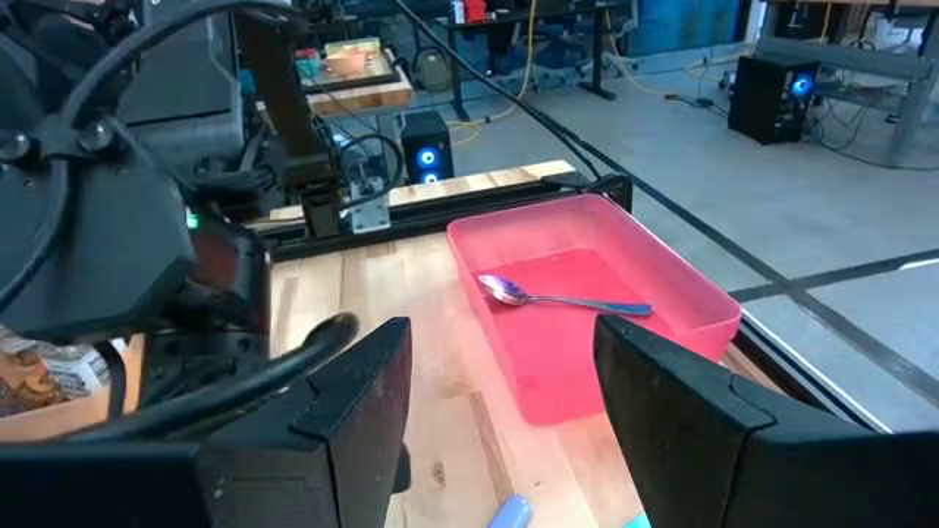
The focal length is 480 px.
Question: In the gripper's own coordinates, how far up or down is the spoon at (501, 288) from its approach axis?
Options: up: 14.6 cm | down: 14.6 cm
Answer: down: 14.6 cm

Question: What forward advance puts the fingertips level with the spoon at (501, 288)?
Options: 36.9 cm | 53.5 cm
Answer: 36.9 cm

